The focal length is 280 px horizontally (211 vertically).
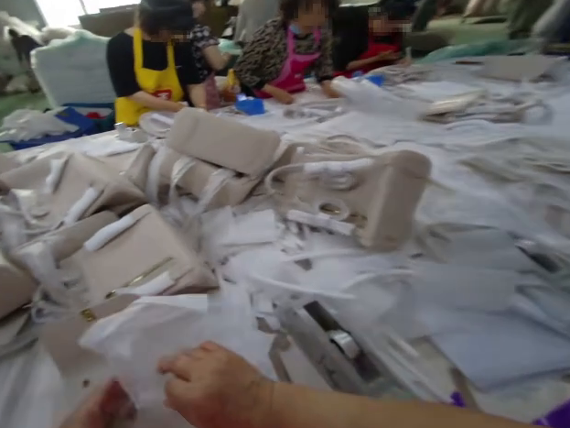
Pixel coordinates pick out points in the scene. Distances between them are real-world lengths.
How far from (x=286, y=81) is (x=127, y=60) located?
3.045 feet

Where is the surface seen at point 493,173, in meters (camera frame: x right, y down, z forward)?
(0.515, -0.156, 0.957)

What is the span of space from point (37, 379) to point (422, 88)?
207.6 cm

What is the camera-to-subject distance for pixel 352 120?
1.25 m

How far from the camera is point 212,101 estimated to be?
5.741 feet

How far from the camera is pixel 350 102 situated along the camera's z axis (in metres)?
1.45

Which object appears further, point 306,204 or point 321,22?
point 321,22

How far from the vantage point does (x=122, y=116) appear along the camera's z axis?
1.27 meters

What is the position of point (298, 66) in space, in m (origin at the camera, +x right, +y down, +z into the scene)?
(0.080, -1.050, 1.517)

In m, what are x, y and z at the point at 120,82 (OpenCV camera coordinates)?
(-0.731, -0.809, 1.073)

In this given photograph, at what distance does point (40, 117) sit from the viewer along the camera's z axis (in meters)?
1.79

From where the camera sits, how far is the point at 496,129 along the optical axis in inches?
51.50

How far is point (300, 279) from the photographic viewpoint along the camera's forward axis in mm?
630

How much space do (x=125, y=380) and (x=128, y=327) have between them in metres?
0.08

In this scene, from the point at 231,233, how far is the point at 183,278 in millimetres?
211

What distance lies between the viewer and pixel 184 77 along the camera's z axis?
123.6 centimetres

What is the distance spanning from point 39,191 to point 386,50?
8.170 ft

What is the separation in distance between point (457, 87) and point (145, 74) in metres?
1.52

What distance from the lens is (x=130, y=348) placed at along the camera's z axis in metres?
0.34
